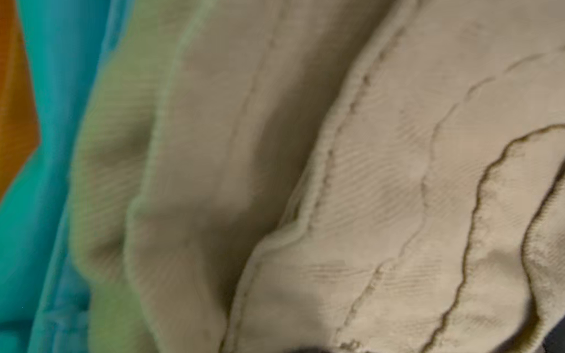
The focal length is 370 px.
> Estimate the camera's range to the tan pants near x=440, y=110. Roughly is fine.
The depth is 8 centimeters.
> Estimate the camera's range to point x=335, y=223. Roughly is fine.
The depth is 8 centimeters.
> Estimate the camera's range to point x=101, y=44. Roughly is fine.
The depth is 7 centimeters.
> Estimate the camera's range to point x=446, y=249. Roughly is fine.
The depth is 10 centimeters.
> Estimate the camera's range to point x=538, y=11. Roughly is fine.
The depth is 7 centimeters.
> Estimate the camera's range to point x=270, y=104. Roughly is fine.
The depth is 7 centimeters.
